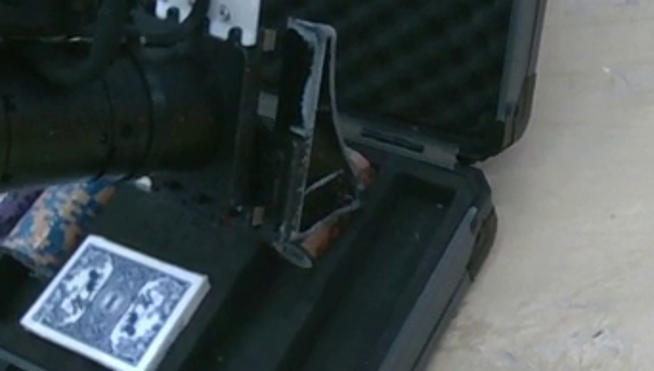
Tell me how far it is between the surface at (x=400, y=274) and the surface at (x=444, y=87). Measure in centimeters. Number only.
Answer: 11.3
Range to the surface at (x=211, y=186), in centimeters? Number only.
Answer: 39.1
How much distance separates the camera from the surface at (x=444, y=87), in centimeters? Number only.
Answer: 49.4
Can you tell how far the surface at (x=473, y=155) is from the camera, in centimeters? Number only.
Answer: 48.3
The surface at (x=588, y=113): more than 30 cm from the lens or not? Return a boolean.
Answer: true
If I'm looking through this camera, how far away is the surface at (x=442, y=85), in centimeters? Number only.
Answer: 49.5
